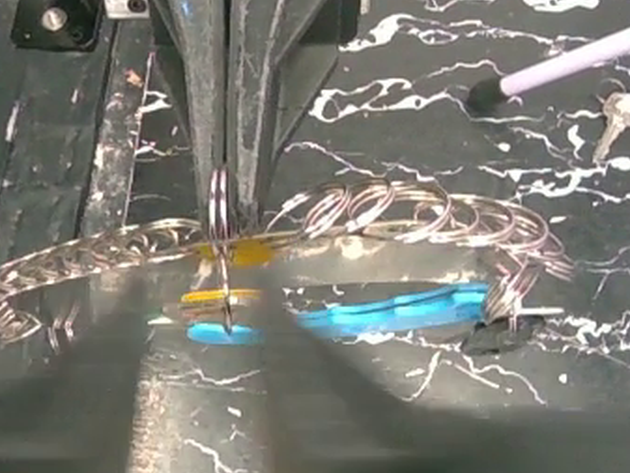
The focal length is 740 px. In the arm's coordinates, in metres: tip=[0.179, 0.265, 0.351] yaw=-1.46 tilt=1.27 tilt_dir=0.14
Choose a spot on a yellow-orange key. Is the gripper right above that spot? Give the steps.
Yellow-orange key: pixel (249, 249)
Spot straight below the gripper: (260, 427)
Offset right in the picture ≈ 0.009 m
Offset up in the picture ≈ 0.010 m
Picture right, in the arm's axes = (cos(yaw), sin(yaw)) = (cos(-1.46), sin(-1.46)) = (0.111, -0.994)
Picture up, in the arm's axes = (-sin(yaw), cos(yaw)) = (0.994, 0.111)
Move = offset right × picture right + offset up × picture up = 0.009 × (0.111, -0.994) + 0.010 × (0.994, 0.111) = (0.011, -0.008) m
Target = tip + move = (0.179, 0.265) + (0.011, -0.008) = (0.190, 0.257) m
Distance to move = √(0.011² + (-0.008)²) = 0.014 m
Lined up (within 0.02 m)? 0.014 < 0.02, so yes
